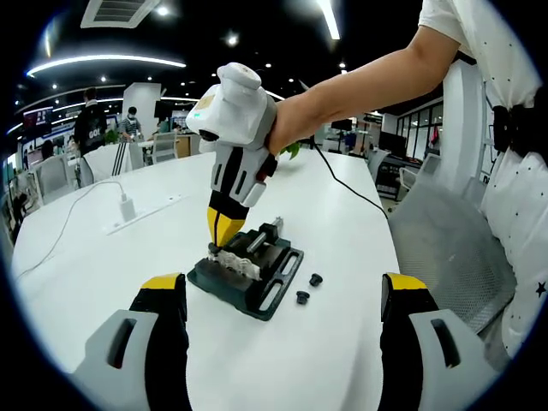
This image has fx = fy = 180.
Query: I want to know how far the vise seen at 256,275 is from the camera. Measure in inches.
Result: Its depth is about 8.5 in.
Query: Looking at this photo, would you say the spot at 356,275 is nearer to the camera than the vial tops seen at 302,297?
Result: No.
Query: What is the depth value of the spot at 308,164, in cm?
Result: Roughly 113.4 cm from the viewpoint.
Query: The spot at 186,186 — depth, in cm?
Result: Approximately 61.2 cm.
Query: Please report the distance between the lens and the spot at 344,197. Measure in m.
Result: Around 0.621 m.
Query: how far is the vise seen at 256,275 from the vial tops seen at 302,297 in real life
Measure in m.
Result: Close to 0.069 m.
